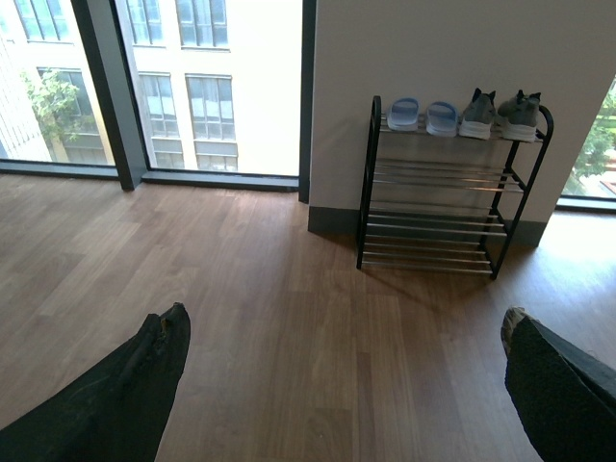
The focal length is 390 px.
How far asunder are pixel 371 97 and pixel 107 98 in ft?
3.751

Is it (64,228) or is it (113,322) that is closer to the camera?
(113,322)

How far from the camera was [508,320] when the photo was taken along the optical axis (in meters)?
0.097

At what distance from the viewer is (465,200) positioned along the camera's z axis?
1.362m

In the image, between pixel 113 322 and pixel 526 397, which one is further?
pixel 113 322

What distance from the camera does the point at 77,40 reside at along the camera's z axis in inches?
67.40

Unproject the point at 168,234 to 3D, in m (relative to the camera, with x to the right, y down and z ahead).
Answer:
(-0.522, -0.007, 1.441)

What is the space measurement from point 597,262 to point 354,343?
901mm

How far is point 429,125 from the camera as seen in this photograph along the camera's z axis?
110.9 centimetres

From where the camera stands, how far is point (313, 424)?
811 millimetres

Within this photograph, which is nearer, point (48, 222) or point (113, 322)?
point (113, 322)

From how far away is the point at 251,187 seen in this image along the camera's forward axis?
178.6 centimetres

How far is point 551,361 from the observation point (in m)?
0.081

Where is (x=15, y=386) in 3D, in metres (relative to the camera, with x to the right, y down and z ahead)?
(-0.675, 0.347, 0.880)

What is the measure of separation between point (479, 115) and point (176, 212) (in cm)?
117.3

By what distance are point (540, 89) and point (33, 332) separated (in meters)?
1.578

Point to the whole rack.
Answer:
(433, 206)

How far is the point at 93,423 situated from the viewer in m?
0.062
